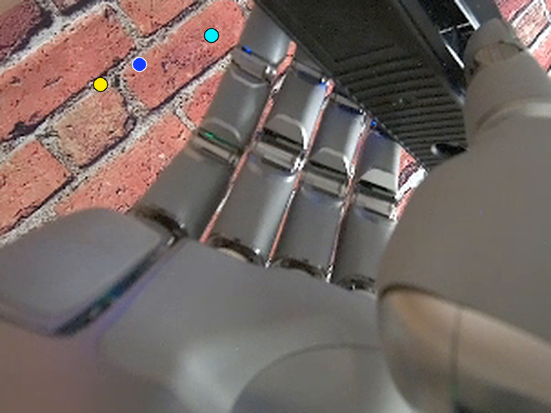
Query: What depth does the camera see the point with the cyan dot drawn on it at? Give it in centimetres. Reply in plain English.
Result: Close to 55.3 cm.
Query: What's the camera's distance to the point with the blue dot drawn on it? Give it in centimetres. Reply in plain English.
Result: Around 53.5 cm.
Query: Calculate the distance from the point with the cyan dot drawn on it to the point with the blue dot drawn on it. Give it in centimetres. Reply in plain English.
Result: That's roughly 10.0 cm.
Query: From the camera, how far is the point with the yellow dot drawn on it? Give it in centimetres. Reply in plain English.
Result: Close to 52.8 cm.
